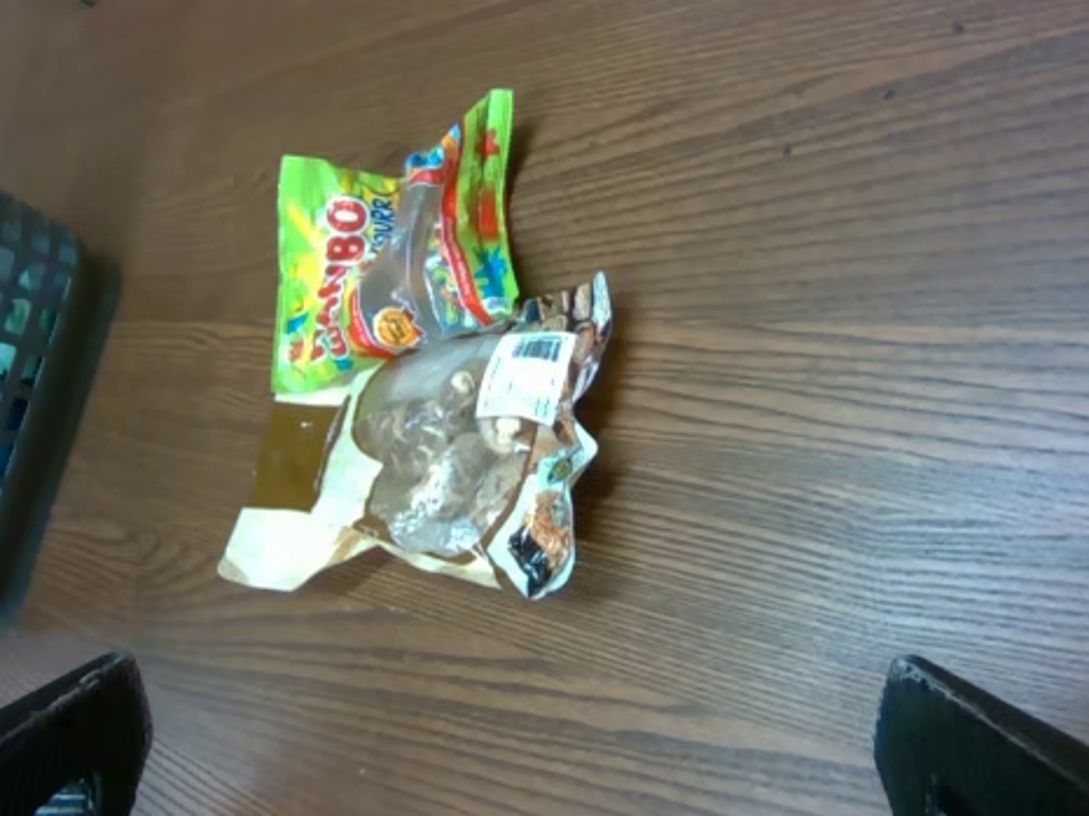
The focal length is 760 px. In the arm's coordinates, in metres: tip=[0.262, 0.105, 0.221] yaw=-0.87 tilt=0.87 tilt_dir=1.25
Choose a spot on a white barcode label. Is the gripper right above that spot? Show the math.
White barcode label: at (522, 386)
Spot straight below the gripper: (830, 657)
Error right in the image ≈ -0.117 m
Error up in the image ≈ 0.117 m
Image right, in the arm's axes = (cos(yaw), sin(yaw)) = (cos(-0.87), sin(-0.87)) = (0.645, -0.764)
Image up, in the arm's axes = (-sin(yaw), cos(yaw)) = (0.764, 0.645)
Move = error right × image right + error up × image up = -0.117 × (0.645, -0.764) + 0.117 × (0.764, 0.645) = (0.014, 0.165) m
Target = tip + move = (0.262, 0.105) + (0.014, 0.165) = (0.276, 0.270) m
Length of the move = √(0.014² + 0.165²) = 0.166 m
Lined up (within 0.02 m)? 0.166 ≥ 0.02, so no
